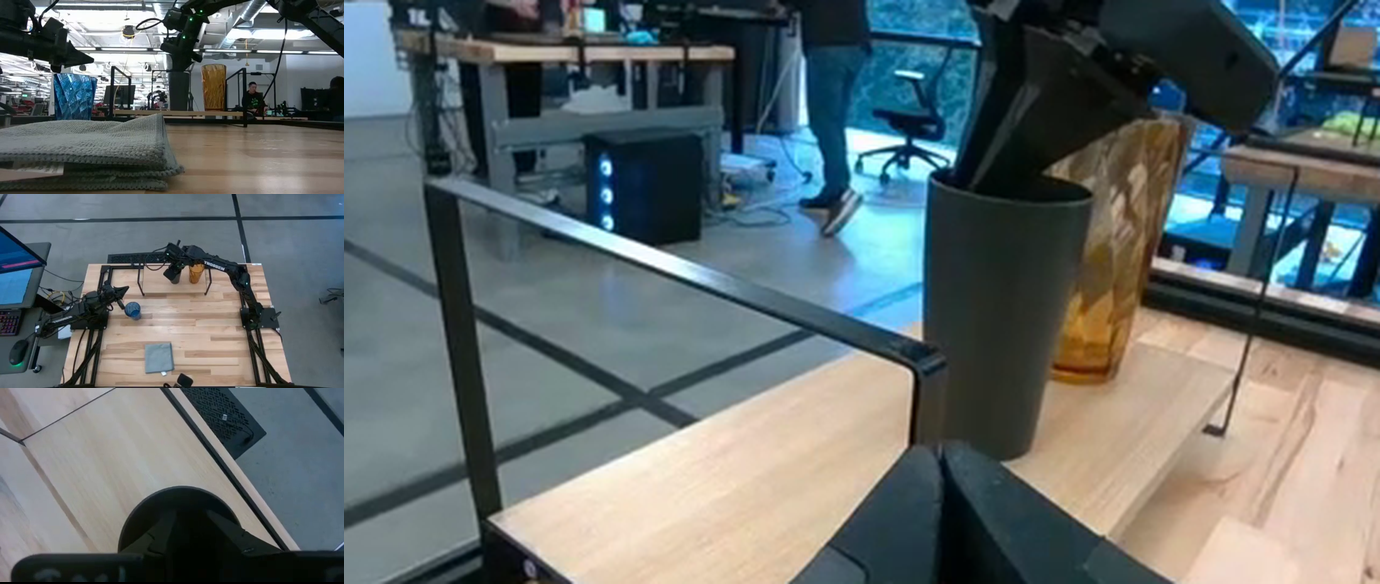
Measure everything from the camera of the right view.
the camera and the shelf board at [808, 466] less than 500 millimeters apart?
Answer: Yep.
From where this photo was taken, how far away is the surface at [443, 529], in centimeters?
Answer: Roughly 166.4 centimeters from the viewpoint.
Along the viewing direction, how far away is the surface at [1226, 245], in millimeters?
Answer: Maybe 2122 millimeters.
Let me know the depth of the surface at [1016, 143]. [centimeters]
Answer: 35.2 centimeters or so.
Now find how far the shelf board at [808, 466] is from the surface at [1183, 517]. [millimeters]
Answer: I'd say 219 millimeters.
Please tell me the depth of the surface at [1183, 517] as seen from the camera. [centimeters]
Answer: The surface at [1183, 517] sits about 43.1 centimeters away.
